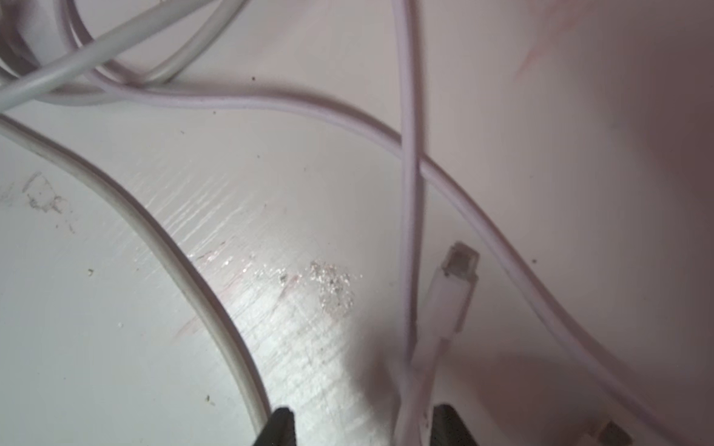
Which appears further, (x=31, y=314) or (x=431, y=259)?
(x=31, y=314)

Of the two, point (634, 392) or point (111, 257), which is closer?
point (634, 392)

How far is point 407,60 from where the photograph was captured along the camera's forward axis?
12.0cm

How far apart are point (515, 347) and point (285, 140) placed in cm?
8.9

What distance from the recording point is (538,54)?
0.12 m

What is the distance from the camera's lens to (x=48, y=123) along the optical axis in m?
0.14

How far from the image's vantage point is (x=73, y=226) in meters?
0.14

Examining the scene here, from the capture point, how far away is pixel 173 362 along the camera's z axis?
136 mm

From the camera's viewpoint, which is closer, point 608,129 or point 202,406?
point 608,129

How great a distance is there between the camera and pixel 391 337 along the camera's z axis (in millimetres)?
122

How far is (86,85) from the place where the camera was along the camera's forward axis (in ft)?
0.46

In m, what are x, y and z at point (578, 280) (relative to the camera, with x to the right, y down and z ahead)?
(0.061, 0.014, 0.114)

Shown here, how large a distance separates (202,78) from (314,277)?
0.07m

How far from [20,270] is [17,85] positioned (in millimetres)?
61

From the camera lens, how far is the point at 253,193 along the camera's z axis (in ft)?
0.43

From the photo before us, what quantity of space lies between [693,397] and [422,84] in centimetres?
10.7

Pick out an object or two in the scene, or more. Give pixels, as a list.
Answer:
- charging cable (407, 157)

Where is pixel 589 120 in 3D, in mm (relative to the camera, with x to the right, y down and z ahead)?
(65, -27, 113)
